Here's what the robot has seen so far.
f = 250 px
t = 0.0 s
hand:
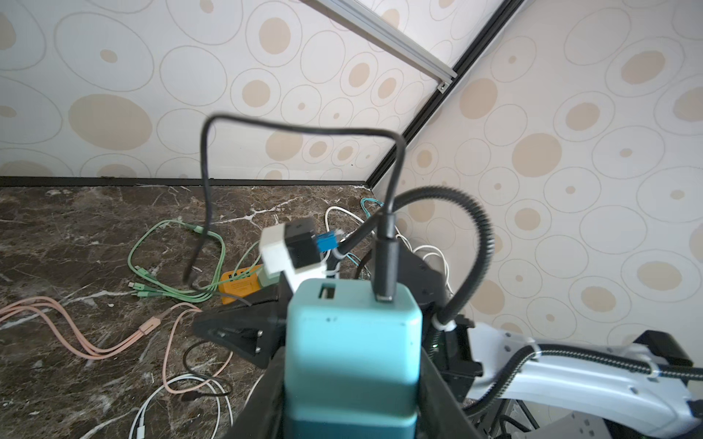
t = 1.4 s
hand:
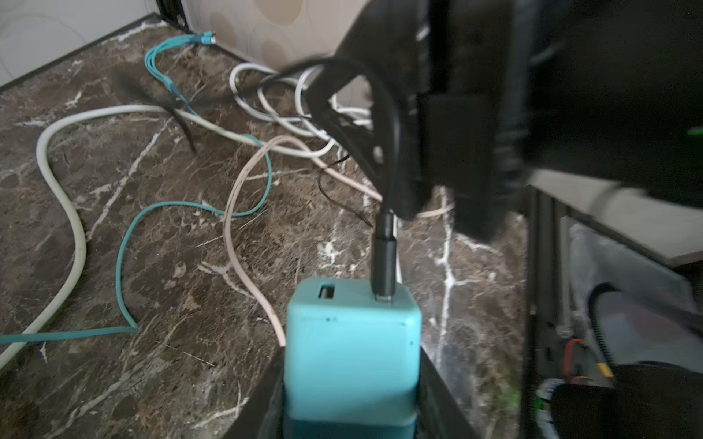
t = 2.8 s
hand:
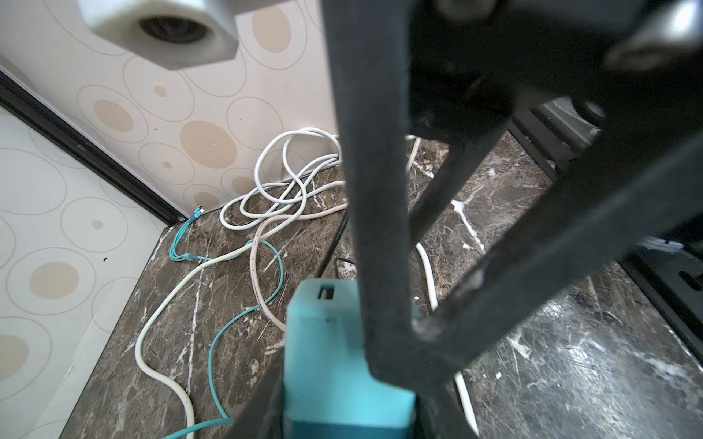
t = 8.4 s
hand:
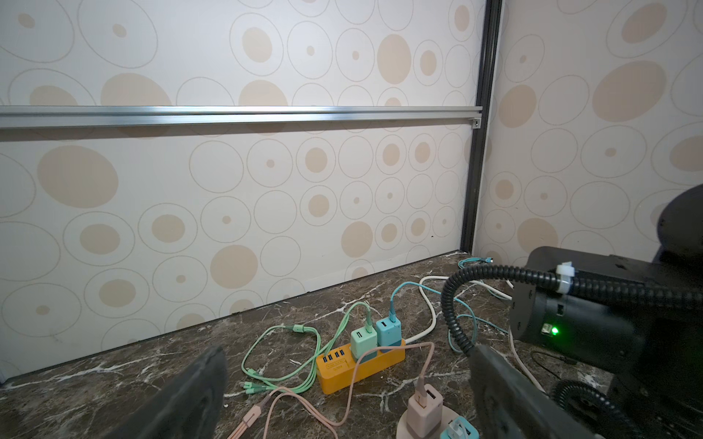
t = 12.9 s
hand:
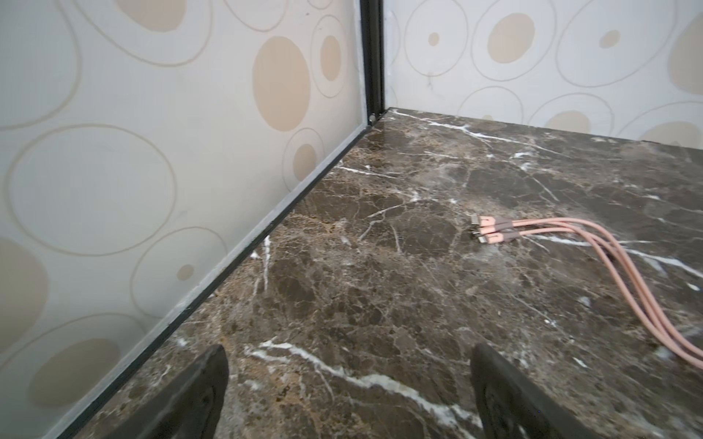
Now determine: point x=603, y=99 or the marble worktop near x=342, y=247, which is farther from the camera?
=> I think point x=603, y=99.
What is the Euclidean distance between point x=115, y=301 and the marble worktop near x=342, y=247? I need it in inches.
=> ~8.7in
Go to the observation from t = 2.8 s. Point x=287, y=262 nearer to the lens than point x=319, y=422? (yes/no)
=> no
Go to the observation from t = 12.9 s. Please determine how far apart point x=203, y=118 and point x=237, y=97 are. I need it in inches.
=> Roughly 1.9in.
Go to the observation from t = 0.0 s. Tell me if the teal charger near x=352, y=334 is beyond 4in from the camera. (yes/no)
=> no
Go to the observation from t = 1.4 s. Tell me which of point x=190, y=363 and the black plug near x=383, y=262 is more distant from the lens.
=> point x=190, y=363
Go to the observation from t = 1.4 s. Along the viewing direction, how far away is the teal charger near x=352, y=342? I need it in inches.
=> Close to 2.8in.
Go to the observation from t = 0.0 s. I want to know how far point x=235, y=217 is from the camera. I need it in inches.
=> 22.1in from the camera.
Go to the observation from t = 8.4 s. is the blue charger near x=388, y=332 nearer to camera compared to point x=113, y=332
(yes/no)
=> yes
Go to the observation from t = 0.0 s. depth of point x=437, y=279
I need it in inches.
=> The depth is 8.8in.
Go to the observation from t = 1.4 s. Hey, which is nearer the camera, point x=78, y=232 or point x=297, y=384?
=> Closer: point x=297, y=384
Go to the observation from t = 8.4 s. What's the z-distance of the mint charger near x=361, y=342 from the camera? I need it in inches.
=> Somewhere near 15.4in.
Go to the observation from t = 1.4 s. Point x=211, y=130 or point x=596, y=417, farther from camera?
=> Point x=211, y=130 is further.
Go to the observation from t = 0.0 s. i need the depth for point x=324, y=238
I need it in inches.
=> The camera is 9.8in from point x=324, y=238.
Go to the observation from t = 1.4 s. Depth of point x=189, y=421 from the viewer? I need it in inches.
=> Depth: 8.2in.
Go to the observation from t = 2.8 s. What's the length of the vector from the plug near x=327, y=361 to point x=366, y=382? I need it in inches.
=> That's roughly 0.5in.
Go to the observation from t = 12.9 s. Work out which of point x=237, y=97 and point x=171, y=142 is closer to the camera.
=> That's point x=171, y=142.
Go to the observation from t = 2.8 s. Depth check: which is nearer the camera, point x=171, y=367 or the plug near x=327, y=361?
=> Pretty sure it's the plug near x=327, y=361.
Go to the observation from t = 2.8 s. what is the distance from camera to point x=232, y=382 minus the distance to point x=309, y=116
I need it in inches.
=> -7.1in.
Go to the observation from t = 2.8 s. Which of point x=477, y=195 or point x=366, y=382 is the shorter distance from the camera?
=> Point x=366, y=382 is nearer the lens.
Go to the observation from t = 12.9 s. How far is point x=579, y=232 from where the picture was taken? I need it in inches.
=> Estimated at 9.1in.
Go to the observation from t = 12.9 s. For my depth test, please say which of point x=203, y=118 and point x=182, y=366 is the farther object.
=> point x=203, y=118
